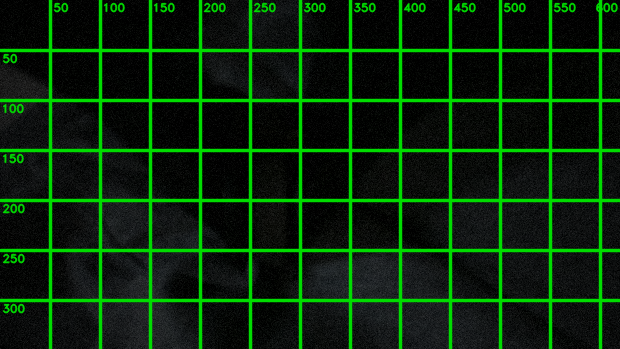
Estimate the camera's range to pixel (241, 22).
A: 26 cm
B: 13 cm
B: 13 cm
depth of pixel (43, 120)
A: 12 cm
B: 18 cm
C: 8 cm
A: 12 cm
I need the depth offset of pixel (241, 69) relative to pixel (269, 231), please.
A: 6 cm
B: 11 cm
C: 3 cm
C: 3 cm
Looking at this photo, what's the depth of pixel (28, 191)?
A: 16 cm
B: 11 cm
B: 11 cm
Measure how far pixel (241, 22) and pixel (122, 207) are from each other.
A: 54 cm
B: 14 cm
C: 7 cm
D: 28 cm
C: 7 cm
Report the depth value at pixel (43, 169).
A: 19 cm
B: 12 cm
B: 12 cm
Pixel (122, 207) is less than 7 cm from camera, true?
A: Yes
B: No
B: No
